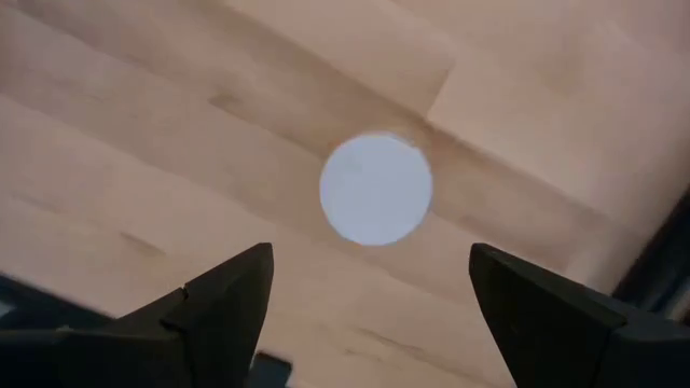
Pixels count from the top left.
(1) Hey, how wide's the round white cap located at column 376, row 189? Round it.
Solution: Roughly 4 centimetres
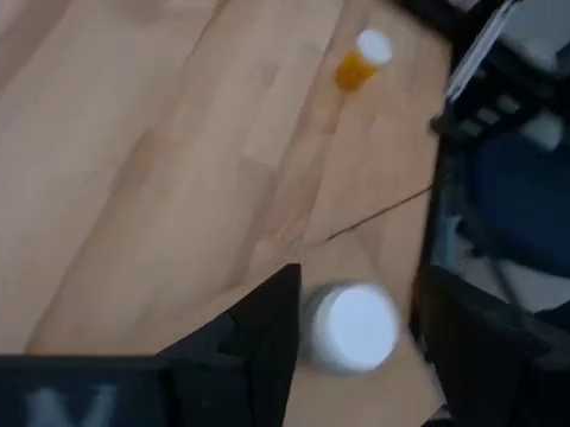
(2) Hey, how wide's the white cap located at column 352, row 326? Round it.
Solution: Roughly 6 centimetres
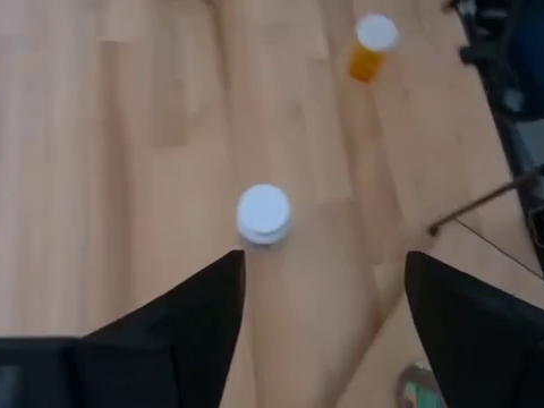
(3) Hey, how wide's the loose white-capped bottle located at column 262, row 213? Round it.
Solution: Roughly 5 centimetres
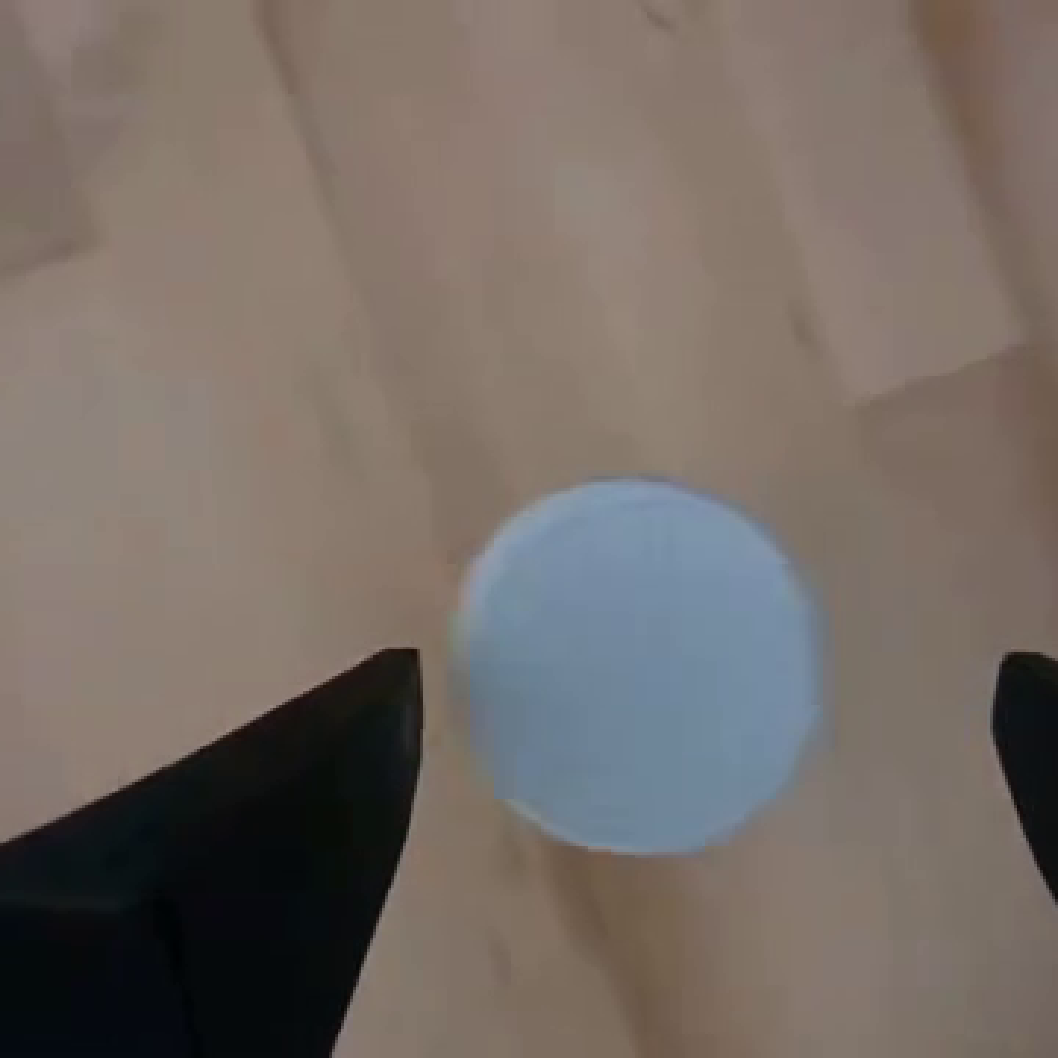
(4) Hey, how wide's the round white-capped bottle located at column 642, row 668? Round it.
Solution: Roughly 4 centimetres
